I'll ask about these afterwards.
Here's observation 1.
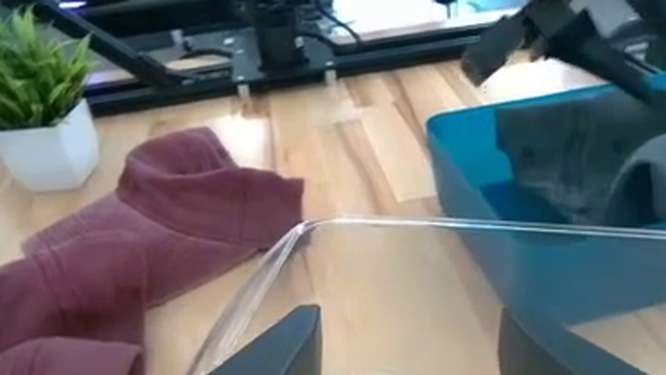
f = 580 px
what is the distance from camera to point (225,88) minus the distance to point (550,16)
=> 377 millimetres.
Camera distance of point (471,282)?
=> Close to 381 millimetres.
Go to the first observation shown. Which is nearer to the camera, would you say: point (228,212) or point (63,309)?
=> Point (63,309) is closer to the camera.
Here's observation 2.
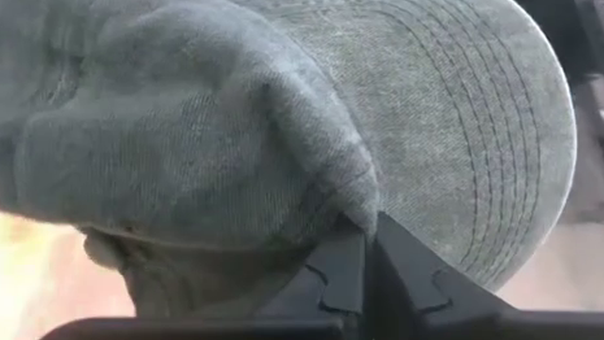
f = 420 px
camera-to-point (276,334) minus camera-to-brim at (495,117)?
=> About -85 millimetres.
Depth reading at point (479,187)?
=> The camera is 120 millimetres from point (479,187).
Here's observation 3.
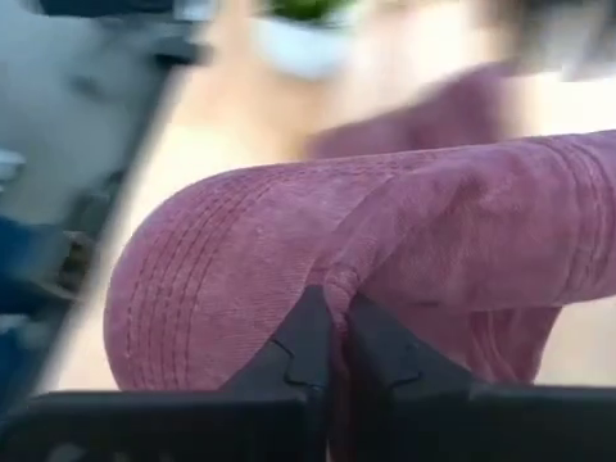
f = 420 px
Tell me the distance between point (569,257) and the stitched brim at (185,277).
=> Around 123 millimetres, point to point.
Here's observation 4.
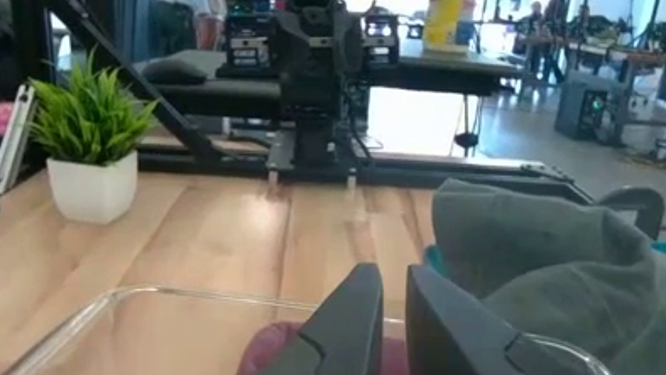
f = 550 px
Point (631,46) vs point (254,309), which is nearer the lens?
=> Point (254,309) is nearer the lens.
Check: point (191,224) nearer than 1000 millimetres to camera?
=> yes
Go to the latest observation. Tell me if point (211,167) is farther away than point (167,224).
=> yes
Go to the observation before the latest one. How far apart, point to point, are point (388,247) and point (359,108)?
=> That's roughly 315 millimetres.
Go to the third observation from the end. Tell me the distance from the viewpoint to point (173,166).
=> Maybe 101 millimetres.
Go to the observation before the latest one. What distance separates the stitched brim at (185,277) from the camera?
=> I'd estimate 115 millimetres.
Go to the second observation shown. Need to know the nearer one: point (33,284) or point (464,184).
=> That's point (464,184).
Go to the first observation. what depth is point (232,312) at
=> The depth is 385 millimetres.
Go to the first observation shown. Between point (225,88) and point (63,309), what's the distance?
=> Looks like 438 millimetres.
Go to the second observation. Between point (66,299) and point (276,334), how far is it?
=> That's roughly 331 millimetres.
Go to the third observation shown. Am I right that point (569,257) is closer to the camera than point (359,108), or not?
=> yes
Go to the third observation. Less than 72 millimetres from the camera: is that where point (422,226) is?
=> no
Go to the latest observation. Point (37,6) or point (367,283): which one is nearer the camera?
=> The nearer one is point (367,283).
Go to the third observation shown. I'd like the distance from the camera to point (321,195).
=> Looks like 124 millimetres.
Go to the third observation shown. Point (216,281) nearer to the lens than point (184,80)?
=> yes
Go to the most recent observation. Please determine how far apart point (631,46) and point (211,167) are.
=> About 4564 millimetres.
